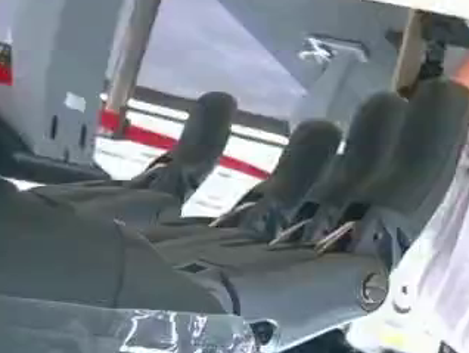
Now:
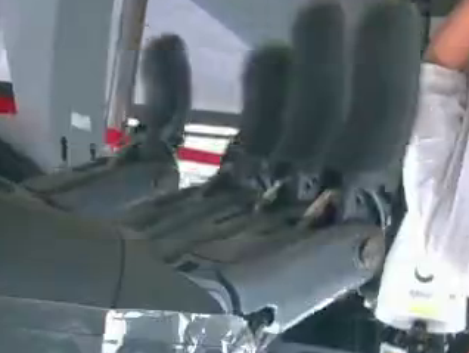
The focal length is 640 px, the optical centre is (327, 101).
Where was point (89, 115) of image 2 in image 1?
[85, 97]
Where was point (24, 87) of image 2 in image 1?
[23, 59]
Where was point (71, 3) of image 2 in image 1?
out of view
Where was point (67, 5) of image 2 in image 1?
out of view
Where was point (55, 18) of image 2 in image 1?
out of view
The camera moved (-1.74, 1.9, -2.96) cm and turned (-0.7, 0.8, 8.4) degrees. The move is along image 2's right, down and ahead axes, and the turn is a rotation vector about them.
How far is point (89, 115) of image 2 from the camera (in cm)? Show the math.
Same point in image 1: (85, 97)
Lens distortion: small
Without the rotation = (85, 97) rotated by (0.7, -0.8, -8.4) degrees = (76, 125)
Shift in x = 76 - 89 = -13 px
Pixels from centre = 76 - 327 = -251 px
Depth = (focal length * move right - pixels from centre * move ahead) / shift = (640 * (-1.74) - (-251) * (-2.96)) / (-13) = (-1113.6 - 742.96) / (-13) = -1856.56 / (-13) = 142.8 cm
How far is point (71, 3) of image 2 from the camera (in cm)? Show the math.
Same point in image 1: out of view, so can't triangulate
Depth by eye ≈ 136.3 cm
